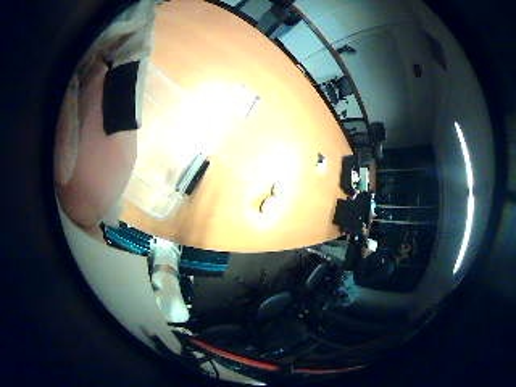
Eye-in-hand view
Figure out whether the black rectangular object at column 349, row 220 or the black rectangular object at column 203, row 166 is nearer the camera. The black rectangular object at column 203, row 166
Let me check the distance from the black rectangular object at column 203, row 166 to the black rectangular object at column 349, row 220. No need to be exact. Approximately 50 inches
